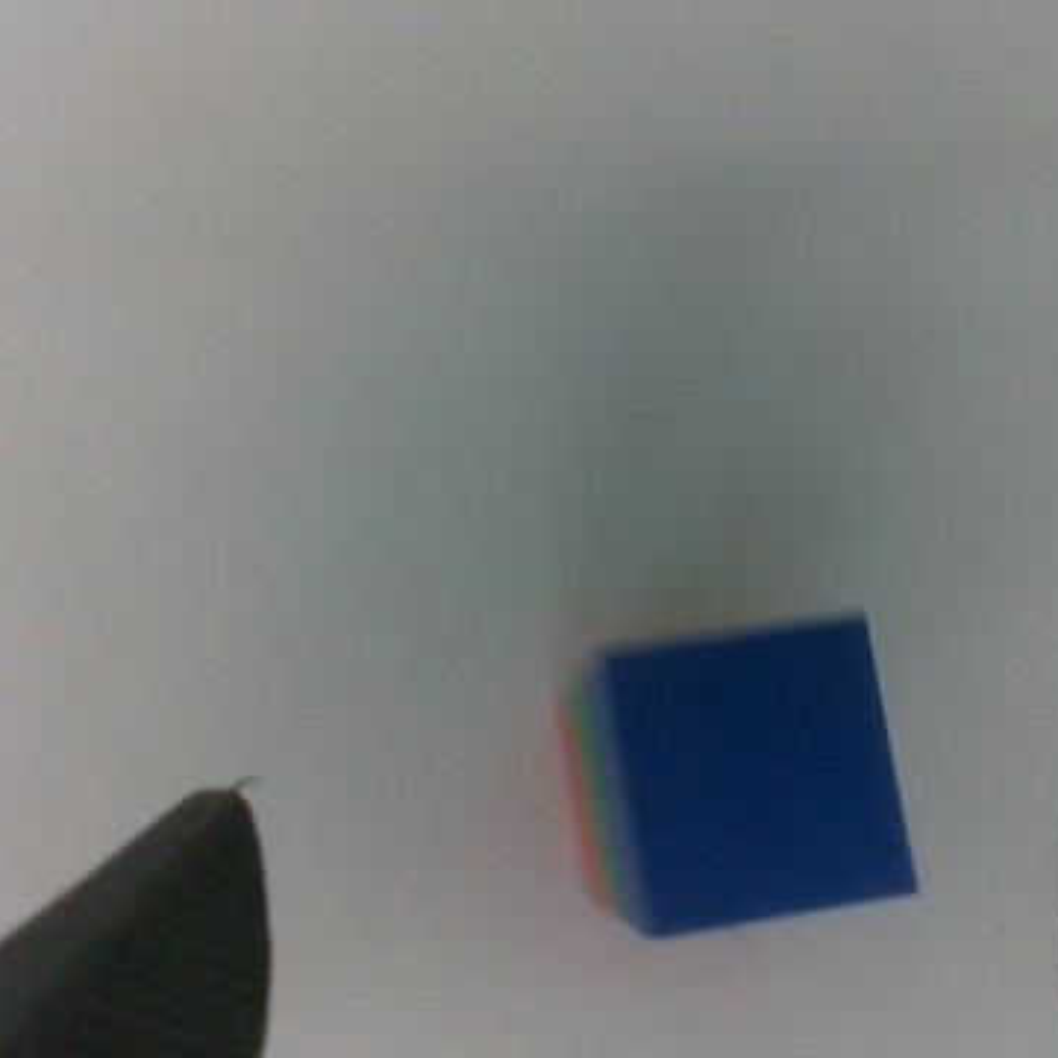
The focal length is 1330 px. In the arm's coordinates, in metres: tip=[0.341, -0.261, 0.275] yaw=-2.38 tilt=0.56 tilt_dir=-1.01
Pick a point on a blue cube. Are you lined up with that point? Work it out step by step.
Blue cube: at (753, 771)
Going straight down, the gripper lands at: (553, 794)
Offset right in the image ≈ 0.032 m
Offset up in the image ≈ 0.005 m
Image right, in the arm's axes = (cos(yaw), sin(yaw)) = (cos(-2.38), sin(-2.38)) = (-0.724, -0.690)
Image up, in the arm's axes = (-sin(yaw), cos(yaw)) = (0.690, -0.724)
Move = offset right * image right + offset up * image up = 0.032 * (-0.724, -0.690) + 0.005 * (0.690, -0.724) = (-0.020, -0.026) m
Target = tip + move = (0.341, -0.261) + (-0.020, -0.026) = (0.321, -0.287) m
Length of the move = sqrt((-0.020)^2 + (-0.026)^2) = 0.033 m
Lined up (within 0.02 m)? 0.033 >= 0.02, so no
